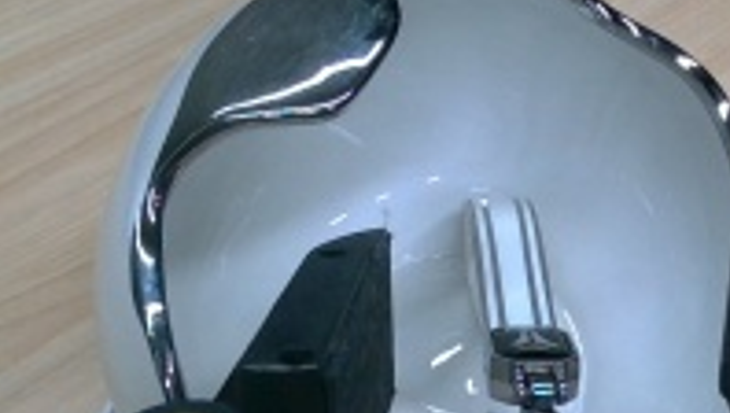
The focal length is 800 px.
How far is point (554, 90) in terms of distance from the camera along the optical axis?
187 millimetres

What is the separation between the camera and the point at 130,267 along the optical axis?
12.6cm

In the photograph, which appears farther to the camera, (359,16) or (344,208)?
(344,208)

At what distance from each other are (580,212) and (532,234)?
0.015 metres

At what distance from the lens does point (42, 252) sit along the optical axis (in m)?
0.259

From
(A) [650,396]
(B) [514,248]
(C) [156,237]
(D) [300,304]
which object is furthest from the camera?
(B) [514,248]

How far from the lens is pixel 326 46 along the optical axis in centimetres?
13.5

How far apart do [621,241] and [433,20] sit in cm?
6.8

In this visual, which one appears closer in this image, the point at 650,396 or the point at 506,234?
the point at 650,396

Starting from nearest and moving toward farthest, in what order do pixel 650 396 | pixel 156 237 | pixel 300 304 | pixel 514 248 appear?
pixel 300 304
pixel 156 237
pixel 650 396
pixel 514 248

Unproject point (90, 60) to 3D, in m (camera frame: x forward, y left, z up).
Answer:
(0.306, 0.096, 0.051)

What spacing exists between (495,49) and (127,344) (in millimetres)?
104

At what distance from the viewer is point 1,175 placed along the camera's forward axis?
27.8cm

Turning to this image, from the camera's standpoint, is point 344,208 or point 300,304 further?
point 344,208

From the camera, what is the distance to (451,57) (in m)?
0.184

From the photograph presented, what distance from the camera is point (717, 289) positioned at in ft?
0.534

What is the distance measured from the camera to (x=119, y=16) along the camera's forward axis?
0.318m

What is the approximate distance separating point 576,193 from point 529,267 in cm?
2.7

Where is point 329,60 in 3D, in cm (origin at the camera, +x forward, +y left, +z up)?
(13.4, 0.5, 2.4)

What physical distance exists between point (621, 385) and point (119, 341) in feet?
0.341

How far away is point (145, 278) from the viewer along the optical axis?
12.4 cm

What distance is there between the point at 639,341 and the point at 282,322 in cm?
11.7

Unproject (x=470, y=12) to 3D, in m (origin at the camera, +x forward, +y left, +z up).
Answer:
(0.177, -0.024, 0.042)
